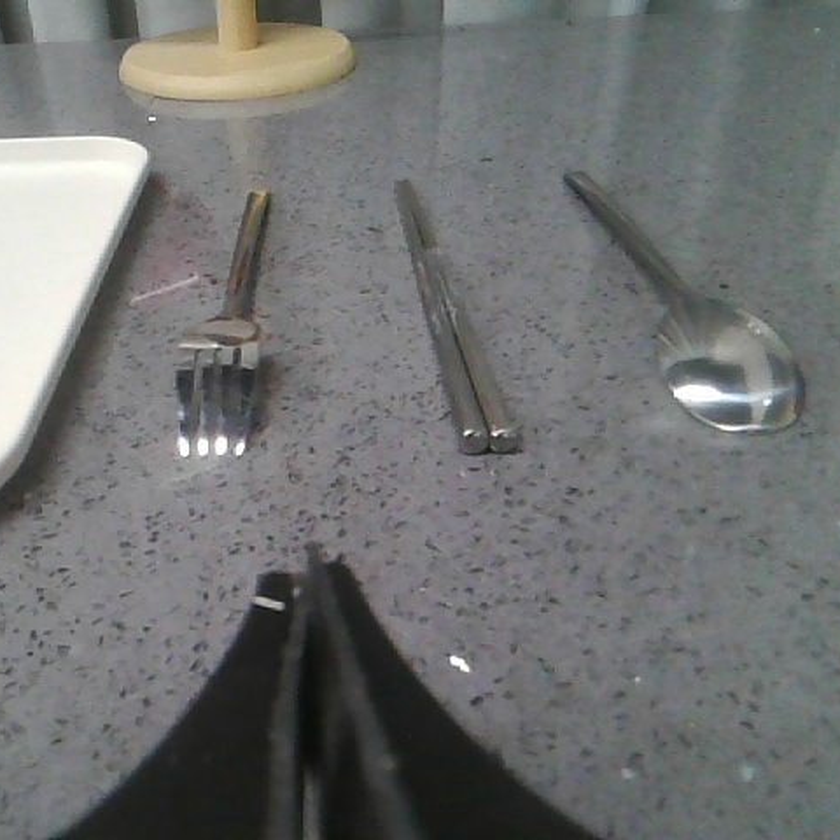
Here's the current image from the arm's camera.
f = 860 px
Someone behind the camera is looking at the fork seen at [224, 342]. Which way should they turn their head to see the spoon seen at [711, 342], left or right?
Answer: right
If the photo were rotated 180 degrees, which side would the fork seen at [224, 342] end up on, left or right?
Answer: right
